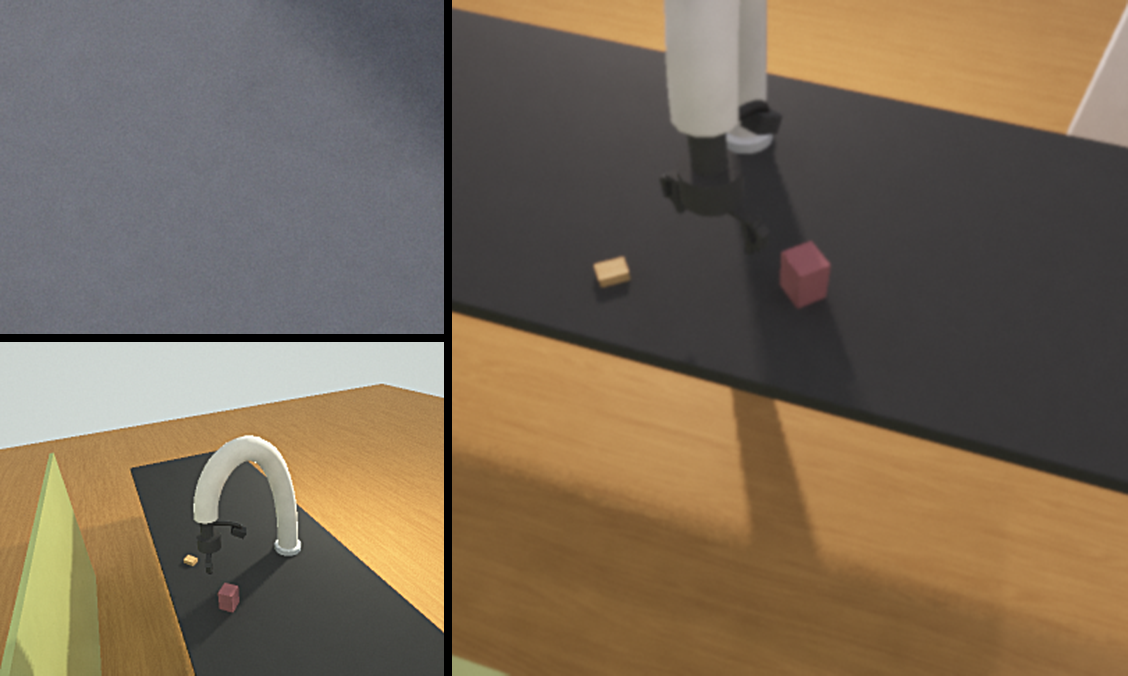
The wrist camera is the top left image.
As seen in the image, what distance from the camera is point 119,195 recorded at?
0.202 m

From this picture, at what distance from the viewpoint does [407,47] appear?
0.600 feet

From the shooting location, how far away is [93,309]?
22.0 cm

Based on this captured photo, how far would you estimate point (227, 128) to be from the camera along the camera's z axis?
193 mm

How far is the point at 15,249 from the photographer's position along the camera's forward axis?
0.211m

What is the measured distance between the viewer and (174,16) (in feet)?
0.589
